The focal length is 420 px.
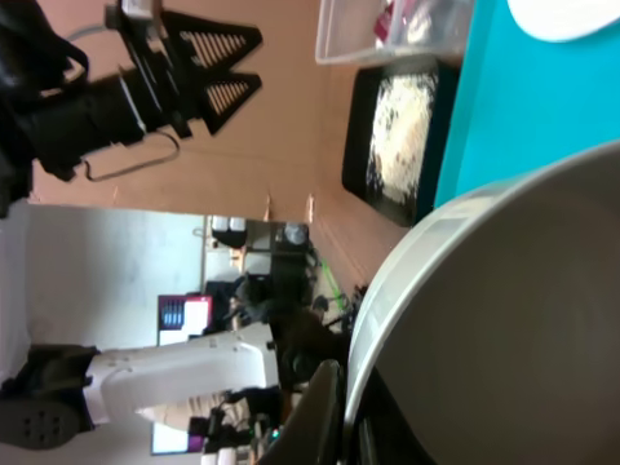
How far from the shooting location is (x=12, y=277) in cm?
40.7

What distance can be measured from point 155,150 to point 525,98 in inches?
30.89

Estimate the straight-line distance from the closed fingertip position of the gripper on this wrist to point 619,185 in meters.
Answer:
0.085

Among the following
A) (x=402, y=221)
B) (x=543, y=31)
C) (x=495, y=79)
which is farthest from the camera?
(x=402, y=221)

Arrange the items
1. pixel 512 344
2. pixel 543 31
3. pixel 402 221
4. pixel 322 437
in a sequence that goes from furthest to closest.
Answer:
pixel 402 221 → pixel 543 31 → pixel 512 344 → pixel 322 437

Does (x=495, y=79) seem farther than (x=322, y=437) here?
Yes

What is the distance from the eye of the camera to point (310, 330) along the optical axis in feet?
1.642

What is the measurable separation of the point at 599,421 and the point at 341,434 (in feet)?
0.381

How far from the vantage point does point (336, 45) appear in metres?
0.628

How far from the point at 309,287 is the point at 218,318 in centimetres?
88.8

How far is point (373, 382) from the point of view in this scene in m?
0.080

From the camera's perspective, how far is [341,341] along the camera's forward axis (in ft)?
1.715

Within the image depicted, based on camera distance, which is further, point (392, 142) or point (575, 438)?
point (392, 142)

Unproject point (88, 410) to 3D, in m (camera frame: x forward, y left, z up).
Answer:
(0.448, 0.226, -0.182)

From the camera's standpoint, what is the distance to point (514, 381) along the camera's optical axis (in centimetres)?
13.0

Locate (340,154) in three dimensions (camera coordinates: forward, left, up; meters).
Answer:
(0.841, -0.063, 0.157)

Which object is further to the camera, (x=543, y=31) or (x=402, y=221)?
(x=402, y=221)

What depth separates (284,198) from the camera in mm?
1030

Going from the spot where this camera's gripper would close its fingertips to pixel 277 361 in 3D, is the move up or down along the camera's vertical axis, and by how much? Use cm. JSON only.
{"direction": "down", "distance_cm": 11.4}

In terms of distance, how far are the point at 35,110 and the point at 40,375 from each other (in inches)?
10.42

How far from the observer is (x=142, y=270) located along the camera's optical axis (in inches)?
143.89

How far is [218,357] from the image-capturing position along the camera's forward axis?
1.569 feet

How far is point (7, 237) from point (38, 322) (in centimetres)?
380.8

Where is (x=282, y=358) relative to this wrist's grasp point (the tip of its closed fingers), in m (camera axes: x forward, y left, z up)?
(0.392, 0.039, -0.111)

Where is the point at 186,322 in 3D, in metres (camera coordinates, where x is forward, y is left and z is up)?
(3.089, 0.876, -0.644)

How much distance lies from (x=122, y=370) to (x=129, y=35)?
32.9 cm

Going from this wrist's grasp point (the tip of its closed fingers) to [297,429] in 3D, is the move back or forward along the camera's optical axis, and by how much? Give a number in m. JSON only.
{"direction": "back", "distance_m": 0.031}
